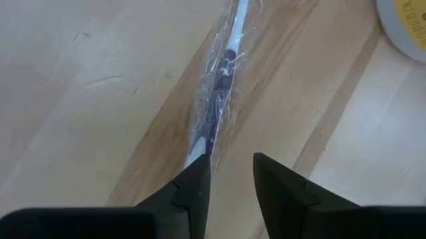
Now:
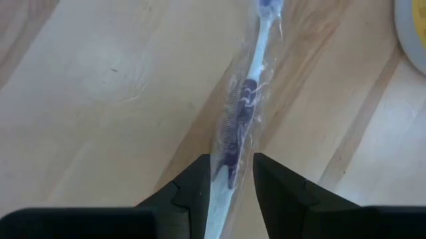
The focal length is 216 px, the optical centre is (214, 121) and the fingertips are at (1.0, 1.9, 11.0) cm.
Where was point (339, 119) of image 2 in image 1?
[319, 96]
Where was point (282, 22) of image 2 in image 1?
out of view
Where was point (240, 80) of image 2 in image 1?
[219, 50]
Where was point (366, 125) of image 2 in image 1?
[346, 103]
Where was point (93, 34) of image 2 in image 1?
out of view
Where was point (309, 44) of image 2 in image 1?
[292, 15]
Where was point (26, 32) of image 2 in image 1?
out of view
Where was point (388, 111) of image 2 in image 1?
[367, 91]
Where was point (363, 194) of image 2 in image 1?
[338, 179]
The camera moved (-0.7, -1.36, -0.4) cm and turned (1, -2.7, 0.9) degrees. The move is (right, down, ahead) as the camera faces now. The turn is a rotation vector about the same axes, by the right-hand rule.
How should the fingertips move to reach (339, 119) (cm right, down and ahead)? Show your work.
Match in image 1: (319, 96)
Lens distortion: small
With the camera's turn undone = (319, 96) rotated by (-1, 2.7, -0.9) degrees = (331, 97)
Disparity in y = 97 - 119 = -22 px
Pixels from centre = 97 - 121 = -24 px
Depth = (focal length · move down - pixels from centre · move ahead) / disparity = (216 · (-1.36) - (-24) · (-0.4)) / (-22) = (-293.76 - 9.6) / (-22) = -303.36 / (-22) = 13.8 cm
Right of the camera = (x - centre x) · depth / focal length = (339 - 214) · 13.8 / 216 = 8.0 cm
Down from the camera = (y - centre y) · depth / focal length = (119 - 121) · 13.8 / 216 = -0.1 cm
Offset = (right, down, depth) - fingertips = (8.0, -0.1, 13.8) - (1.0, 1.9, 11.0) = (7.0, -2.0, 2.8) cm
Would closing now pinch that exact spot? no
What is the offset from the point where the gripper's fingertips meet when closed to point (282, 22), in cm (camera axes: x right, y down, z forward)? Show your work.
Match in image 1: out of view, so can't triangulate
Depth ≈ 12.5 cm
Right of the camera = (x - centre x) · depth / focal length = (282 - 214) · 12.5 / 216 = 3.9 cm
Down from the camera = (y - centre y) · depth / focal length = (22 - 121) · 12.5 / 216 = -5.7 cm
Offset = (right, down, depth) - fingertips = (3.9, -5.7, 12.5) - (1.0, 1.9, 11.0) = (2.9, -7.6, 1.5) cm
Would closing now pinch that exact spot? no
